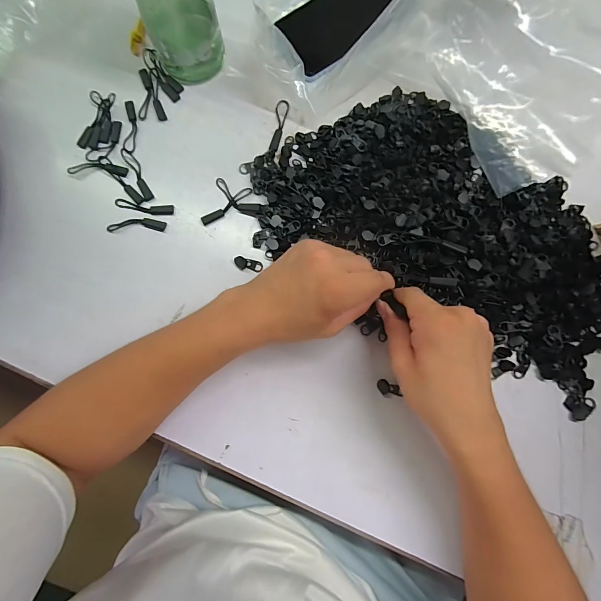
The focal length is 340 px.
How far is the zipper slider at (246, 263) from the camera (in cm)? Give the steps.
Edges: (233, 260), (262, 269)
True span ≈ 3.1 cm
Apparent span = sqrt((262 - 233)^2 + (269 - 260)^2) = 30 px
Depth = focal length * true span / apparent span = 340 * 3.1 / 30 = 35.1 cm
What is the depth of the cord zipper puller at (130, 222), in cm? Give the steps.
Edges: (108, 225), (166, 224)
True span ≈ 6.0 cm
Apparent span = sqrt((166 - 108)^2 + (225 - 224)^2) = 58 px
Depth = focal length * true span / apparent span = 340 * 6.0 / 58 = 35.2 cm
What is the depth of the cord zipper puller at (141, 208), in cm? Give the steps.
Edges: (114, 203), (174, 211)
True span ≈ 6.2 cm
Apparent span = sqrt((174 - 114)^2 + (211 - 203)^2) = 61 px
Depth = focal length * true span / apparent span = 340 * 6.2 / 61 = 34.6 cm
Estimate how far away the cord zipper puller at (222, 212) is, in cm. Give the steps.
Edges: (202, 224), (251, 189)
True span ≈ 6.3 cm
Apparent span = sqrt((251 - 202)^2 + (224 - 189)^2) = 60 px
Depth = focal length * true span / apparent span = 340 * 6.3 / 60 = 35.7 cm
